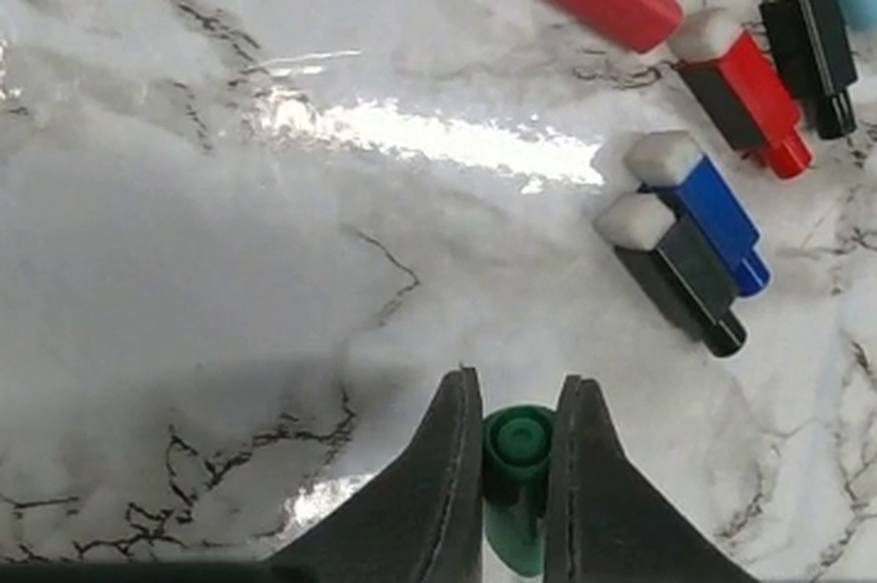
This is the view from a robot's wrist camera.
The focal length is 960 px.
Prompt: How far away from the viewer does the small green pen cap at <515, 471> sit? Reply in plain English.
Response: By my estimate, the small green pen cap at <515, 471> is 12.8 centimeters from the camera.

